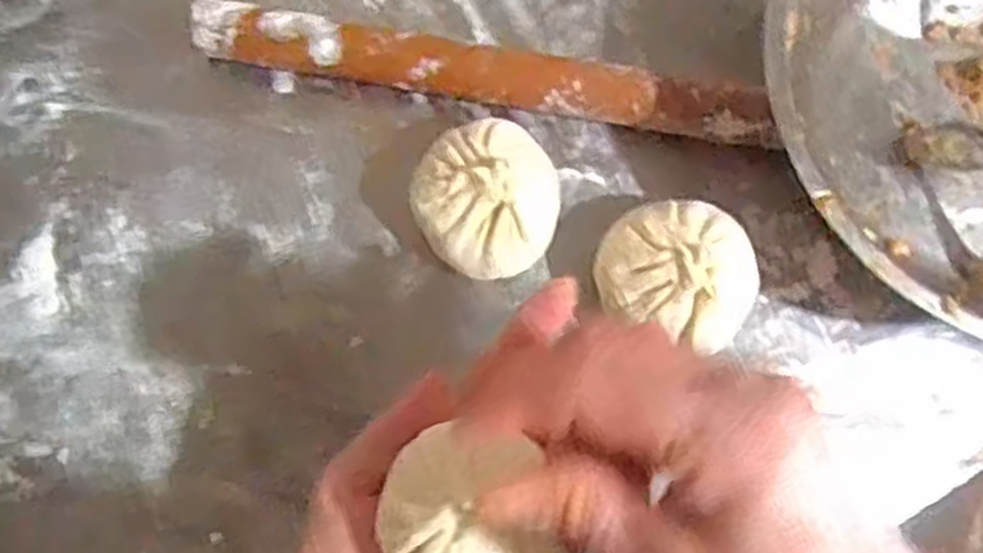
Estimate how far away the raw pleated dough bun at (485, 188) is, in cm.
39.4
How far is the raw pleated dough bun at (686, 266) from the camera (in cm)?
38.8
